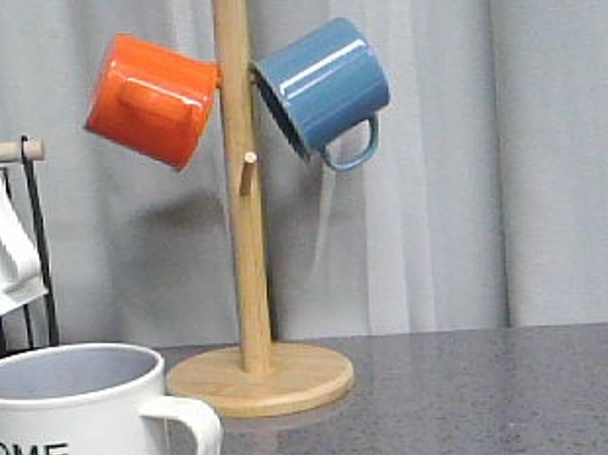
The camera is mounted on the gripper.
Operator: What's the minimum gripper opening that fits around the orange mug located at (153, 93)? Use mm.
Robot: 74 millimeters, roughly.
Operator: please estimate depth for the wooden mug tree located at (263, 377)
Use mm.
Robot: 659 millimeters or so.
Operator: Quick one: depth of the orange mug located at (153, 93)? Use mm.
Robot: Somewhere near 626 millimeters.
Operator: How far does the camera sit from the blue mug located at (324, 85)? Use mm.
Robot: The camera is 619 millimeters from the blue mug located at (324, 85).
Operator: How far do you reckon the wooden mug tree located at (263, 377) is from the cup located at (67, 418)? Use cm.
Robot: About 30.1 centimeters, straight-line.
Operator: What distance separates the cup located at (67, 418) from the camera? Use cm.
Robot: That's 36.9 centimeters.
